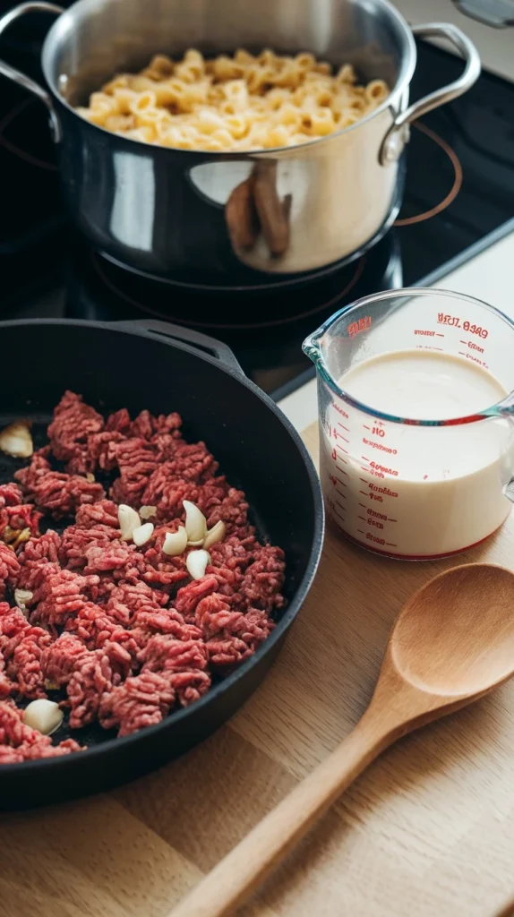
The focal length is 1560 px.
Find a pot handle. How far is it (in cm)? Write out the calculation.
Position in the image: (433, 98)
Edges: (384, 165), (465, 35)
Size in the image = sqrt((465 - 384)**2 + (165 - 35)**2) = 153 px
Actual size ~ 9.0 cm
Depth = focal length * actual size / size in the image = 1560 * 9.0 / 153 = 91.8 cm
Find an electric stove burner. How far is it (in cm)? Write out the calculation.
Position in the image: (232, 309)
Edges: (114, 295), (383, 273)
Size in the image = sqrt((383 - 114)**2 + (295 - 273)**2) = 270 px
Actual size ~ 17.0 cm
Depth = focal length * actual size / size in the image = 1560 * 17.0 / 270 = 98.2 cm
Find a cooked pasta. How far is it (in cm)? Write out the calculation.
Position in the image: (234, 102)
Edges: (77, 110), (388, 93)
Size in the image = sqrt((388 - 77)**2 + (110 - 93)**2) = 311 px
Actual size ~ 20.0 cm
Depth = focal length * actual size / size in the image = 1560 * 20.0 / 311 = 100.3 cm
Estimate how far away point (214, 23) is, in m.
1.04
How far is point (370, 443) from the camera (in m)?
0.81
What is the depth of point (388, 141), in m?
0.91
